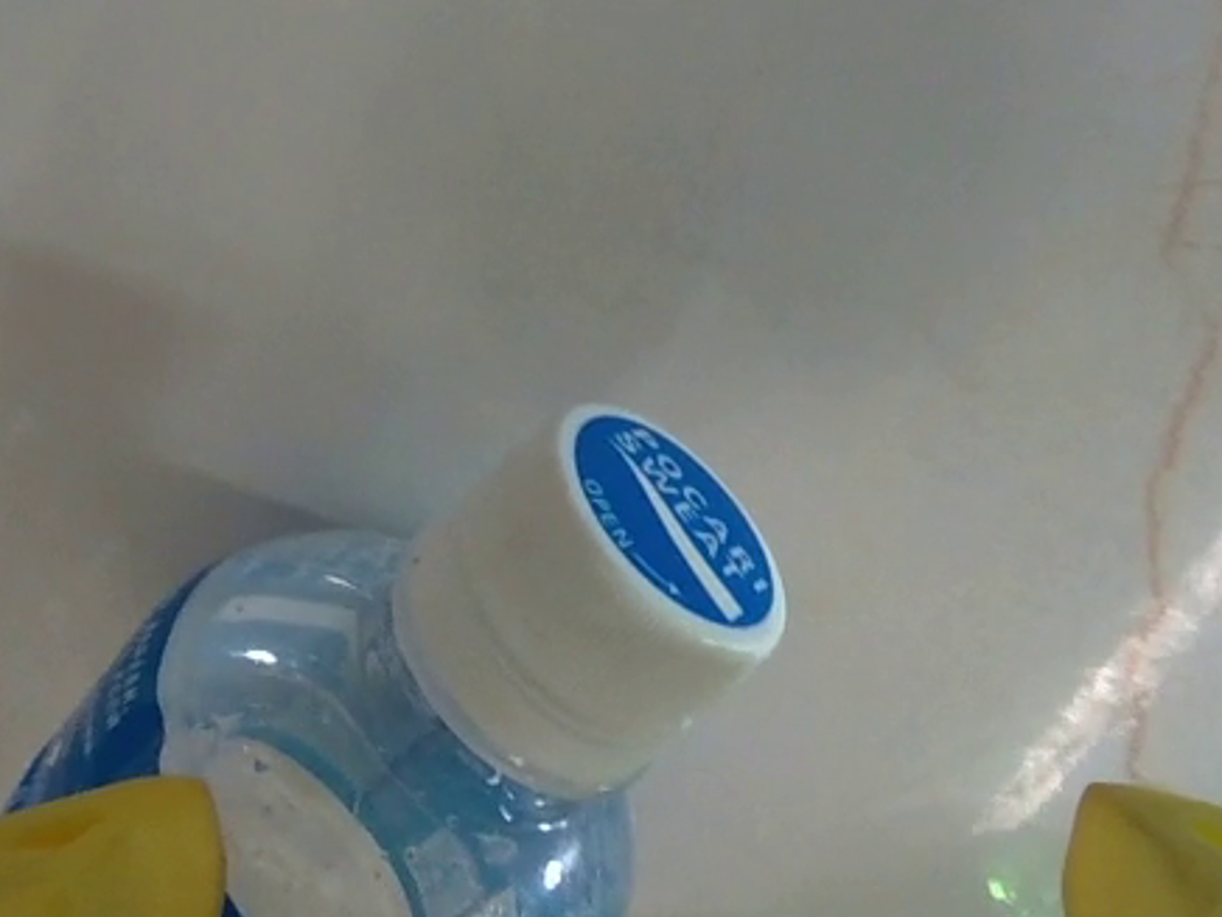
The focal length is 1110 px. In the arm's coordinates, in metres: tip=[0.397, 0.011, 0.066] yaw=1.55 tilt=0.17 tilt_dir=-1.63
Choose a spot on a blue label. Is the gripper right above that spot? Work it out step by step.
Blue label: pixel (665, 511)
Going straight down, the gripper lands at: (668, 738)
Error right in the picture: about -0.002 m
Error up in the picture: about 0.019 m
Picture right, in the arm's axes = (cos(yaw), sin(yaw)) = (cos(1.55), sin(1.55)) = (0.021, 1.000)
Picture up, in the arm's axes = (-sin(yaw), cos(yaw)) = (-1.000, 0.021)
Move = error right * picture right + error up * picture up = -0.002 * (0.021, 1.000) + 0.019 * (-1.000, 0.021) = (-0.019, -0.002) m
New position = tip + move = (0.397, 0.011) + (-0.019, -0.002) = (0.378, 0.009) m
Distance to move = sqrt((-0.019)^2 + (-0.002)^2) = 0.019 m
Lined up (within 0.02 m)? 0.019 < 0.02, so yes
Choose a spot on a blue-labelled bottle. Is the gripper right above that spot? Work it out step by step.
Blue-labelled bottle: pixel (421, 722)
Going straight down, the gripper lands at: (668, 738)
Error right in the picture: about -0.024 m
Error up in the picture: about -0.001 m
Picture right, in the arm's axes = (cos(yaw), sin(yaw)) = (cos(1.55), sin(1.55)) = (0.021, 1.000)
Picture up, in the arm's axes = (-sin(yaw), cos(yaw)) = (-1.000, 0.021)
Move = error right * picture right + error up * picture up = -0.024 * (0.021, 1.000) + (-0.001) * (-1.000, 0.021) = (0.000, -0.024) m
New position = tip + move = (0.397, 0.011) + (0.000, -0.024) = (0.397, -0.013) m
Distance to move = sqrt(0.000^2 + (-0.024)^2) = 0.024 m
Lined up (within 0.02 m)? 0.024 >= 0.02, so no
